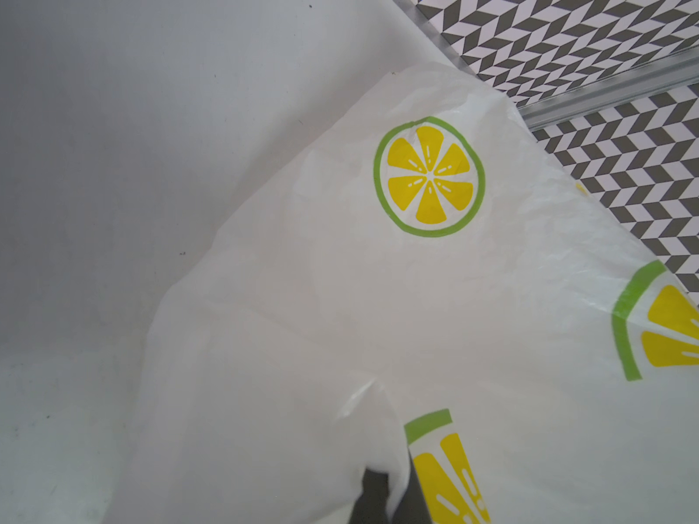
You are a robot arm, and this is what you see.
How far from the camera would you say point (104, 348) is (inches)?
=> about 5.0 inches
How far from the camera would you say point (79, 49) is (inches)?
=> about 5.2 inches
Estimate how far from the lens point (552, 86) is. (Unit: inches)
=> about 17.4 inches
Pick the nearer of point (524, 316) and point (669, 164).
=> point (524, 316)
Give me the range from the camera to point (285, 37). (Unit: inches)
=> about 7.5 inches
